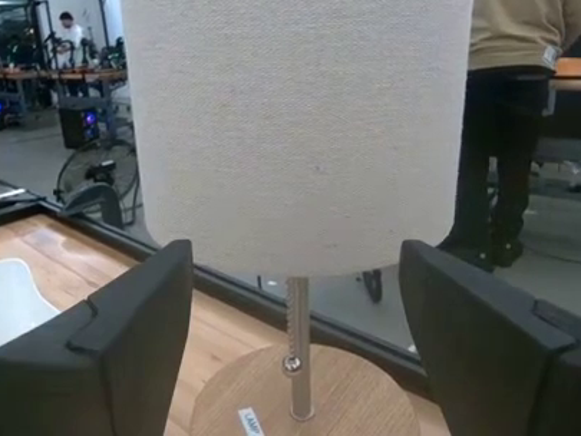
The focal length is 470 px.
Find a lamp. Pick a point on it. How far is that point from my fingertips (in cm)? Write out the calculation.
Where the fingertips would meet: at (304, 259), depth ≈ 10.9 cm
Lamp: at (296, 19), depth ≈ 17.1 cm
Forward = object depth - fingertip depth = 17.1 - 10.9 = 6.2 cm
Right of the fingertips ≈ 0.3 cm
Down from the fingertips ≈ -7.8 cm
Total distance = √(forward² + right² + down²) = √(6.2² + 0.3² + (-7.8)²) = 10.0 cm
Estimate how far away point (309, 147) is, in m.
0.18
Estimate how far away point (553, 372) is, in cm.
6.0
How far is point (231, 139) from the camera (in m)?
0.19
